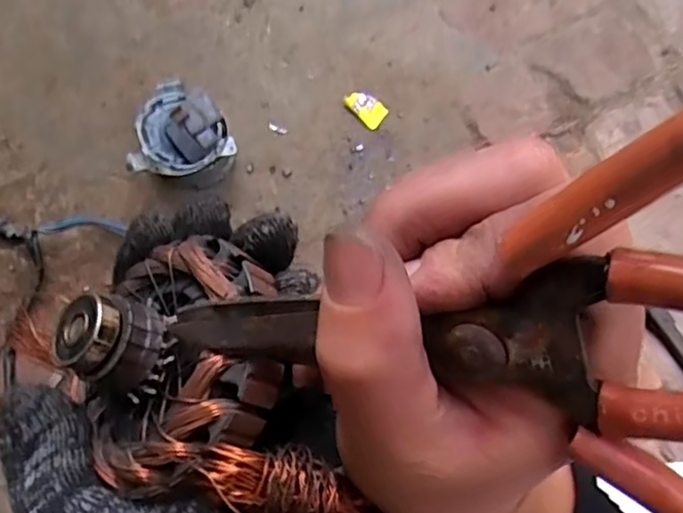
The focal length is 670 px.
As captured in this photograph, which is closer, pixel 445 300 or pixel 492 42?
pixel 445 300

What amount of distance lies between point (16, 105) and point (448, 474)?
2.870ft

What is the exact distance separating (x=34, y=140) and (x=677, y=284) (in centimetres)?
87.9

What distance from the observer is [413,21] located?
2.945ft

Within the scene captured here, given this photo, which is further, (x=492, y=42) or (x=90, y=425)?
(x=492, y=42)

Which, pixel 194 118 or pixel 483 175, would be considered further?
pixel 194 118

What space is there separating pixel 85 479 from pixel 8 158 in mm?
765

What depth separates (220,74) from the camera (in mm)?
873

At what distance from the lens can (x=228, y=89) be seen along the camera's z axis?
2.846 ft

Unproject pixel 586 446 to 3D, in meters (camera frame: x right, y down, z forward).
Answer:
(0.050, 0.039, 0.138)

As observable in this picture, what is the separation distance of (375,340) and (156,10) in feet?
2.880

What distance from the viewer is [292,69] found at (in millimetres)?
876

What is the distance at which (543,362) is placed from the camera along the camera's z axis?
0.132 m

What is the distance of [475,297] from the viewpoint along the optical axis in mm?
132

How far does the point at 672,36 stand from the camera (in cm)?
87.4

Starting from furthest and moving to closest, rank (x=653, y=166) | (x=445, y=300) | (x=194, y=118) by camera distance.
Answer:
(x=194, y=118) → (x=445, y=300) → (x=653, y=166)

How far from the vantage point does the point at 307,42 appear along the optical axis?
88.7cm

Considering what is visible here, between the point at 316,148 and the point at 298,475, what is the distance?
0.699 m

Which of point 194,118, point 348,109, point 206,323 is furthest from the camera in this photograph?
point 348,109

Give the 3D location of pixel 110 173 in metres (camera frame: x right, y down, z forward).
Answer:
(-0.288, -0.104, 0.838)

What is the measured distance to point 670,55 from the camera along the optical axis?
865mm

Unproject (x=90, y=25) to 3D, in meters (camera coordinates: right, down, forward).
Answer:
(-0.333, -0.307, 0.894)

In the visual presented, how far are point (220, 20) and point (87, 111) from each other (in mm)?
211
